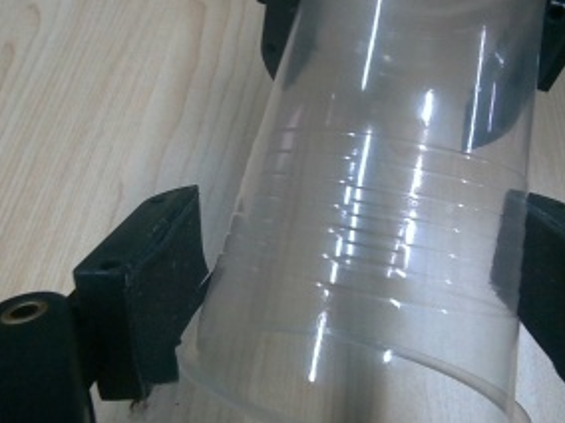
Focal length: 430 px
Between pixel (114, 310) and pixel (528, 352), which is further from where the shot was taken?
(a) pixel (114, 310)
(b) pixel (528, 352)
b
Is pixel (132, 290) further away from the camera than pixel (8, 74)?
(a) Yes
(b) No
b
If I drew a straight line from pixel (126, 181) to pixel (114, 310), how long would it be?
(a) 22.2 cm
(b) 15.0 cm
(c) 32.6 cm
b
Estimate how far pixel (528, 352) lies from pixel (132, 290) in the physical scene.
(a) 15.3 cm
(b) 7.8 cm
(c) 4.0 cm
(d) 2.0 cm
a
For pixel (126, 181) and pixel (215, 52), which is farther from the camera?
(a) pixel (215, 52)
(b) pixel (126, 181)
a
For this image, determine the depth of pixel (231, 116).
(a) 22.0 cm
(b) 15.2 cm
a
